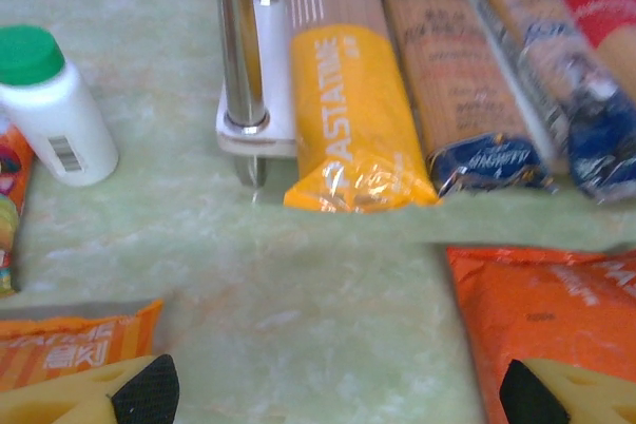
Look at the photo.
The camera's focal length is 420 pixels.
Panning which way, right or left, would carry the blue-orange bag at (74, 340) out of view before it ever reaches the centre?
right
Which side edge, left or right, would the blue-orange bag at (74, 340) leave the frame through if it took the longest horizontal path out?
right
